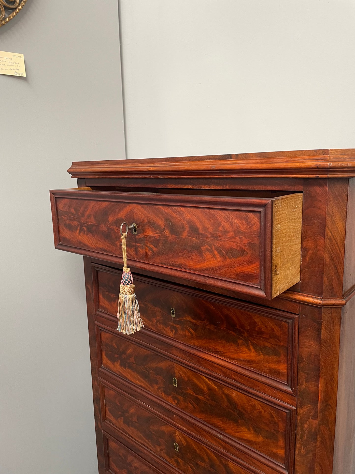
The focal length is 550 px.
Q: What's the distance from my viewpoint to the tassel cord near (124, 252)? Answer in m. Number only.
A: 1.301
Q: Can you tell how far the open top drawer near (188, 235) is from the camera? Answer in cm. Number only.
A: 118.1
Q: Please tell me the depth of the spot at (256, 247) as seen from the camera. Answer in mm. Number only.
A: 1077
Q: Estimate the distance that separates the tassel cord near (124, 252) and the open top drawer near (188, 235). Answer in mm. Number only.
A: 194
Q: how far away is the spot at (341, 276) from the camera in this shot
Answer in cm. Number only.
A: 115.6
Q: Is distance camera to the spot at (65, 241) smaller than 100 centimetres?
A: No.
